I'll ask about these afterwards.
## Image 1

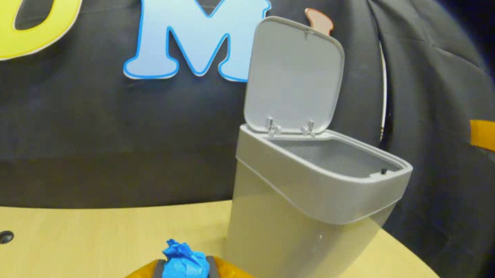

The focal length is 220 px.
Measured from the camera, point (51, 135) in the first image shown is 36 cm away.
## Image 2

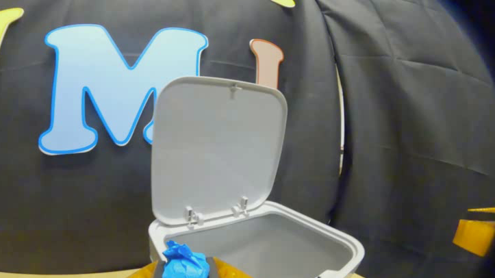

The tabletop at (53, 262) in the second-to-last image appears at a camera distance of 23 cm.
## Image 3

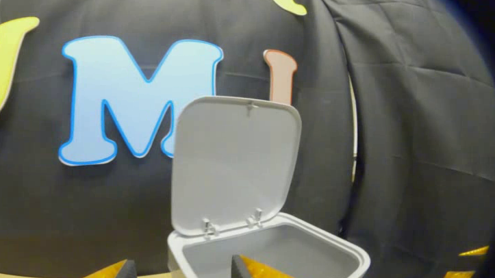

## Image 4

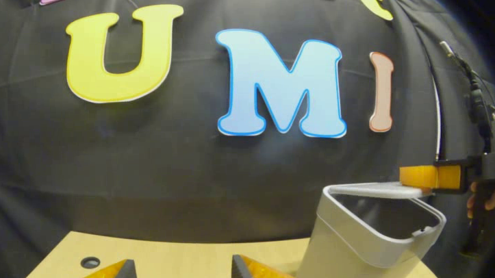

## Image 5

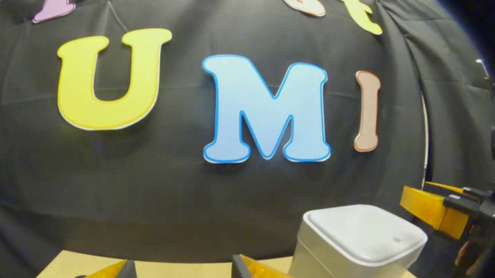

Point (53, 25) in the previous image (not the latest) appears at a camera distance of 39 cm.
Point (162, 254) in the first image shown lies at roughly 36 cm from the camera.
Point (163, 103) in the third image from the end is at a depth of 44 cm.
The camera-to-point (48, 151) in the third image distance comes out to 30 cm.
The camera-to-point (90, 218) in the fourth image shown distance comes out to 49 cm.
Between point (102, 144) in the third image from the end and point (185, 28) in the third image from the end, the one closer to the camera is point (102, 144) in the third image from the end.
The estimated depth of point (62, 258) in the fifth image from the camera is 41 cm.
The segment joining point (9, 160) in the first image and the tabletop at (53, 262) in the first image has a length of 33 cm.
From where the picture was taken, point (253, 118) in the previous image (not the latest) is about 55 cm away.
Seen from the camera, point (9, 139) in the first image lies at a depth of 29 cm.
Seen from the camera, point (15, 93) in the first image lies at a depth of 28 cm.
